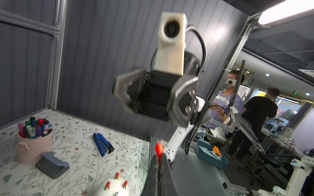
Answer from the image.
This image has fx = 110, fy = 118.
Can you estimate how long the grey hole punch located at (51, 165) is?
(1) 11.4cm (2) 6.8cm
1

Which of the grey hole punch located at (51, 165) or the blue stapler located at (103, 144) is the shorter distance from the camera?
(1) the grey hole punch (2) the blue stapler
1

